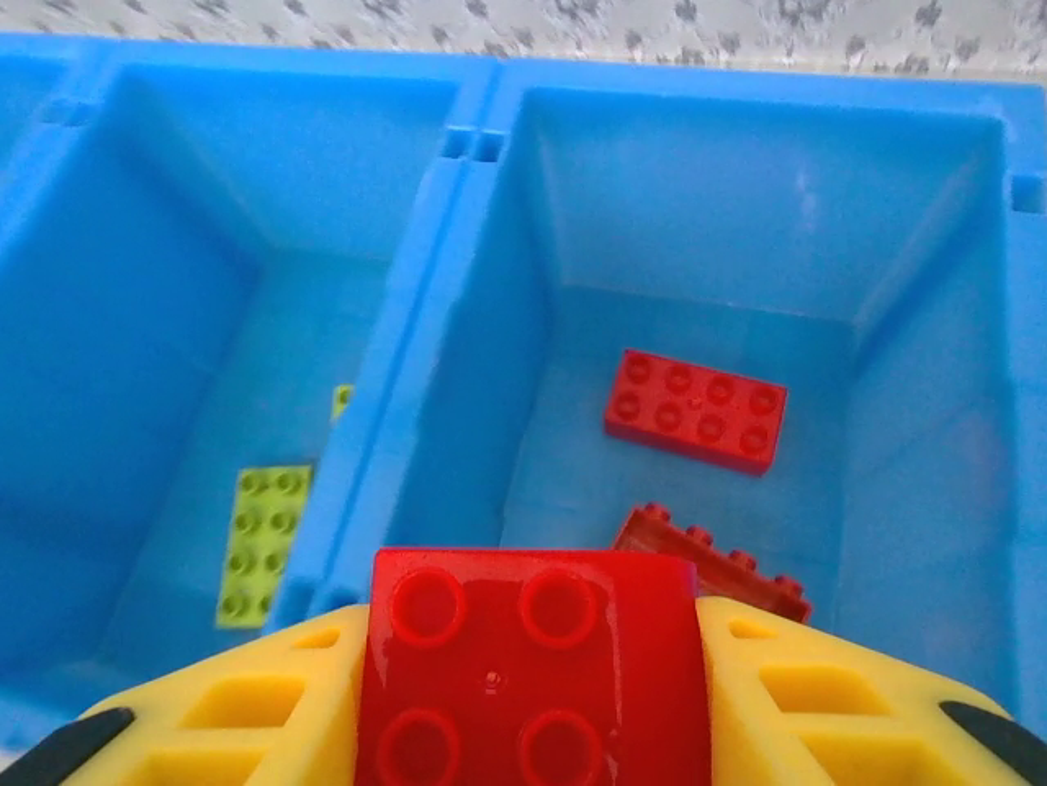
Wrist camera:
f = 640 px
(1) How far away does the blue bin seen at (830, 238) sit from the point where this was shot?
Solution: Estimated at 21.7 centimeters.
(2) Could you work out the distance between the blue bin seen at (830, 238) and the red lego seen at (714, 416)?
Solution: Looks like 7.4 centimeters.
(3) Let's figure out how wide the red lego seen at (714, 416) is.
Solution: roughly 3.3 centimeters
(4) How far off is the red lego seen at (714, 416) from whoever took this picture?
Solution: 23.9 centimeters.
